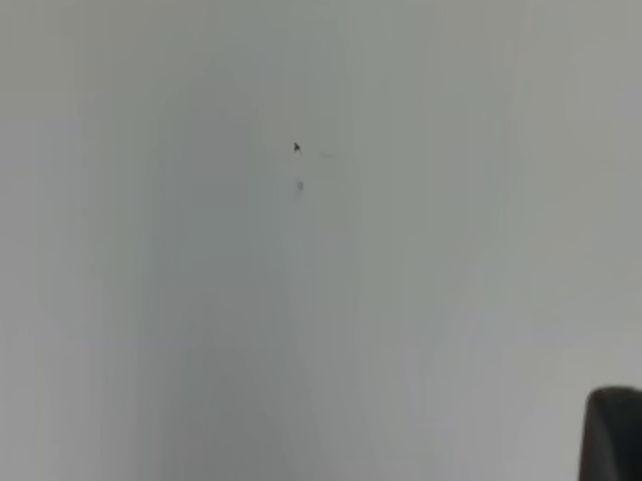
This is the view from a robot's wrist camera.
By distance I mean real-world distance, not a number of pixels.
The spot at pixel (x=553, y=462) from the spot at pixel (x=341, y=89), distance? roughly 211 mm
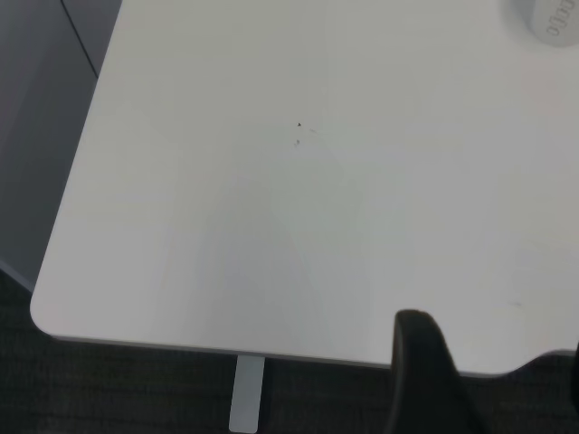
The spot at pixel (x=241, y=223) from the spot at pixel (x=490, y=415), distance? roughly 973 mm
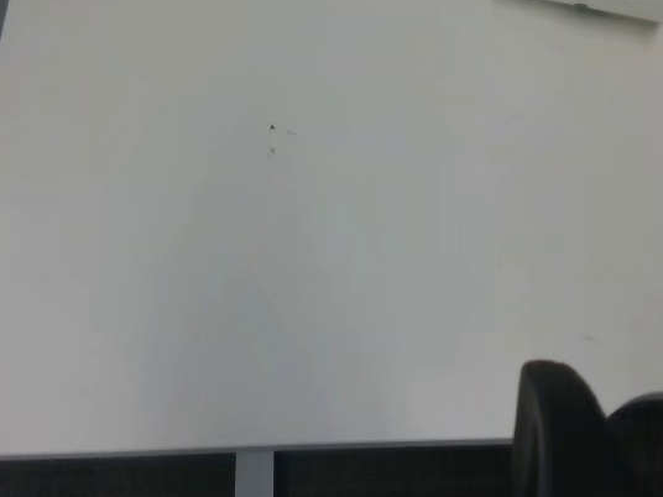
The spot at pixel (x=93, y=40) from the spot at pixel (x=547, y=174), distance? roughly 367 mm
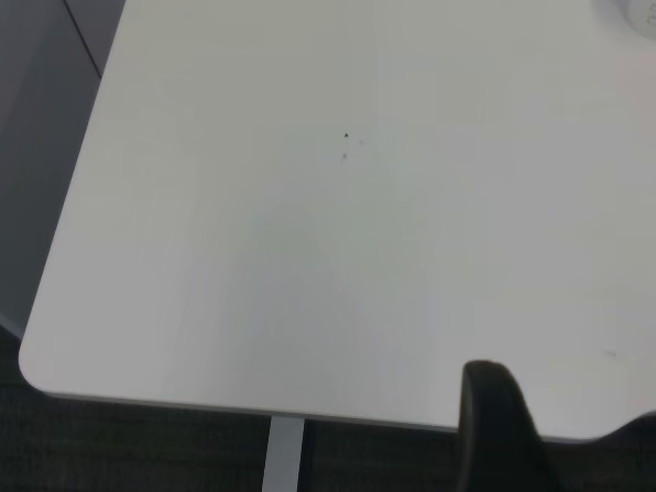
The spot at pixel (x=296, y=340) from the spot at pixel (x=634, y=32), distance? roughly 408 mm
